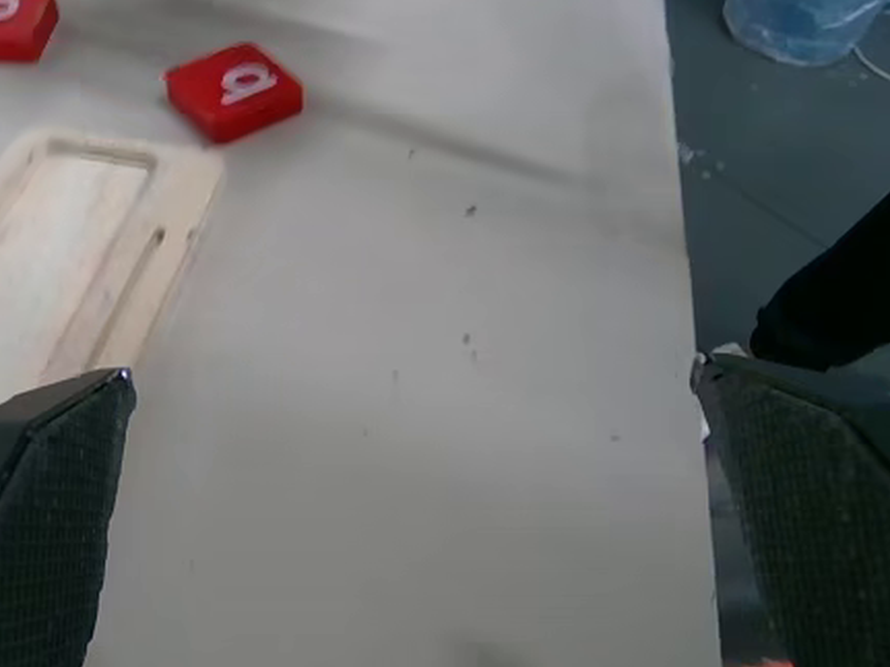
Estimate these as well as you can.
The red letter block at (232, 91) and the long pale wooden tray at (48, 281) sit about 8.0 cm from each other.
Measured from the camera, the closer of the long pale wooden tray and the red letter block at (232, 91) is the long pale wooden tray.
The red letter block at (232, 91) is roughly 3.2 cm across.
